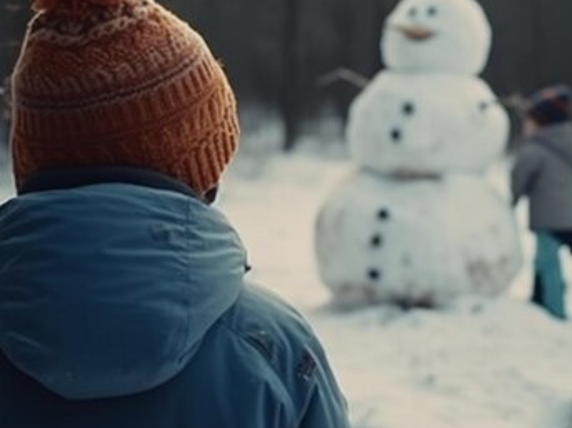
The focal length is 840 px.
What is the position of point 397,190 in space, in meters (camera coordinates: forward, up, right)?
(5.70, 0.16, 0.76)

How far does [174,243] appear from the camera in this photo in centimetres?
116

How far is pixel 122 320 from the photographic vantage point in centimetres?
111

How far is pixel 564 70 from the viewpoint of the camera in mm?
24708

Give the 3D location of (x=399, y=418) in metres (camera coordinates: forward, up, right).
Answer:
(3.65, -0.89, 0.49)

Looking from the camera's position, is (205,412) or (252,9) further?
(252,9)

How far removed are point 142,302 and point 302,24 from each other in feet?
73.1

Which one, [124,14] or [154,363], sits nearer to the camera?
[154,363]

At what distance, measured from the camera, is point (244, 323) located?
1247 mm

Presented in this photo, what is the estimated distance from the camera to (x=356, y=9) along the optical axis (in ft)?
74.6

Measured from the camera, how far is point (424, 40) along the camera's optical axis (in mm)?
5786

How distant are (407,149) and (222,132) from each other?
4277mm

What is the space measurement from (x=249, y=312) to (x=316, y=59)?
895 inches

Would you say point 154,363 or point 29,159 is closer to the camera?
point 154,363

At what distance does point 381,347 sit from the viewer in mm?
4980

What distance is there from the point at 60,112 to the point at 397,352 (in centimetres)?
386

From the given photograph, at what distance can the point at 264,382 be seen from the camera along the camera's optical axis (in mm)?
1212

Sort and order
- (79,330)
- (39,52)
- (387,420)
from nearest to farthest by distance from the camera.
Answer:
(79,330) < (39,52) < (387,420)

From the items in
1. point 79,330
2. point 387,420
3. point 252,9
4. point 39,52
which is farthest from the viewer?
point 252,9

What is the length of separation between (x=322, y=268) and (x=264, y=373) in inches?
182

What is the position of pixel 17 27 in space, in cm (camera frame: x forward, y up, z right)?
(1191, 260, -373)

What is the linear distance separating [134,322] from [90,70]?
1.30ft

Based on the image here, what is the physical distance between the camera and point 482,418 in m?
3.76
